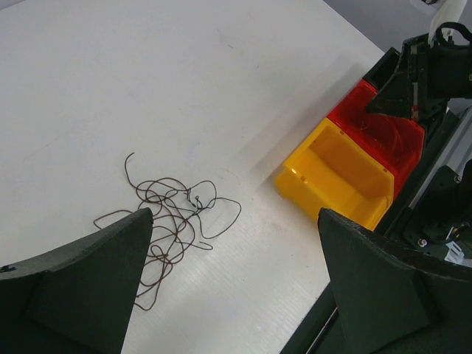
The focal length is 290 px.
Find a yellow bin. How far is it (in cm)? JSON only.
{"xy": [330, 173], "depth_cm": 50.9}
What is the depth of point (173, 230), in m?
0.420
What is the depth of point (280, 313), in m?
0.412
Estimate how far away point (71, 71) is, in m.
0.472
